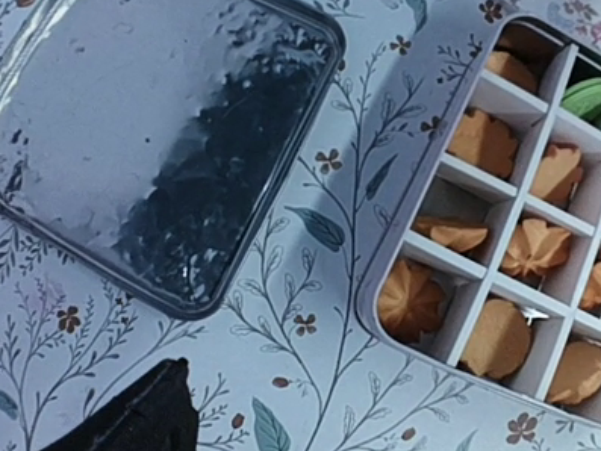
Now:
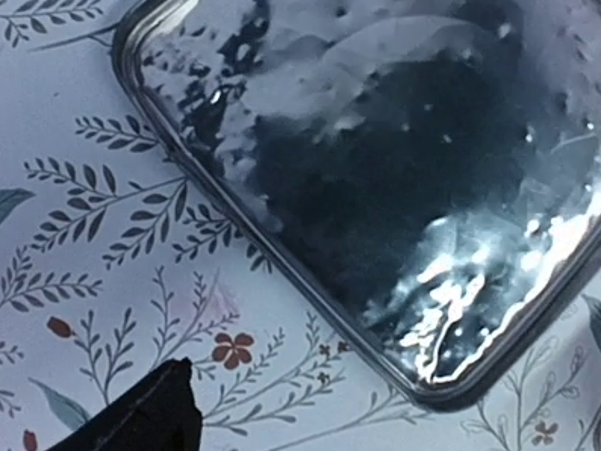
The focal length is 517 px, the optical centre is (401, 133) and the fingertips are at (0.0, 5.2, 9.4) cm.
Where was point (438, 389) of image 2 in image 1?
[199, 307]
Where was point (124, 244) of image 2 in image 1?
out of view
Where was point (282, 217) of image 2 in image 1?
[68, 225]
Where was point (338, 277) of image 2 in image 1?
[110, 251]
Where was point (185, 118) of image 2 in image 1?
[5, 190]
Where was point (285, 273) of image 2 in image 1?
[75, 257]
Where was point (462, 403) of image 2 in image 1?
[213, 310]
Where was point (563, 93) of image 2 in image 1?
[225, 74]
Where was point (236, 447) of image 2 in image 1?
[92, 386]
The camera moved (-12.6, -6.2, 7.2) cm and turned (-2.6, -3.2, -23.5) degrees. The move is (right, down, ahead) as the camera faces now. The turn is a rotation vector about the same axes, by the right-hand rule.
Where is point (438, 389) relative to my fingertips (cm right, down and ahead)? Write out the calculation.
Match in image 1: (199, 307)
Lens distortion: too large to triangulate
Depth ≈ 17.3 cm
Right of the camera ≈ 1.4 cm
Down from the camera ≈ 9.4 cm
Offset = (right, down, depth) - fingertips = (1.4, 9.4, 17.3) - (0.0, 5.2, 9.4) = (1.4, 4.2, 7.9) cm
Is that point where the fingertips would close? no
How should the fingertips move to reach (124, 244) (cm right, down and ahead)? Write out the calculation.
Match in image 1: out of view, so can't triangulate
Depth ≈ 15.7 cm
Right of the camera ≈ -9.5 cm
Down from the camera ≈ 3.8 cm
Offset = (right, down, depth) - fingertips = (-9.5, 3.8, 15.7) - (0.0, 5.2, 9.4) = (-9.5, -1.4, 6.3) cm
Is that point where the fingertips would close? no
